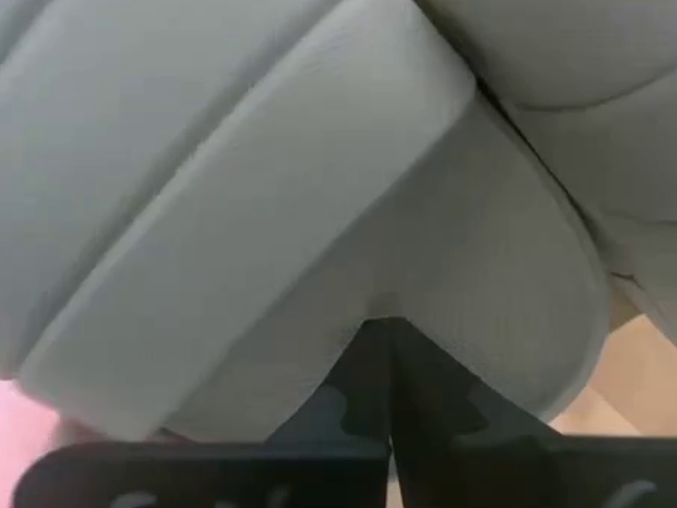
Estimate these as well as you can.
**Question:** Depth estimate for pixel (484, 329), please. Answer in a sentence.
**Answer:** I'd say 9.3 cm.

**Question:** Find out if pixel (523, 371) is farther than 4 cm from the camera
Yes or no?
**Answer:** Yes.

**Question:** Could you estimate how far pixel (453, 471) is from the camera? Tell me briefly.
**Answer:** 6.2 cm.

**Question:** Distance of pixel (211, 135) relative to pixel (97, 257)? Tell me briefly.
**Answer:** Best guess: 2.6 cm.

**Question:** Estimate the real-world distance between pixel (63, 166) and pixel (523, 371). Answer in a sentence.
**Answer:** My estimate is 8.8 cm.

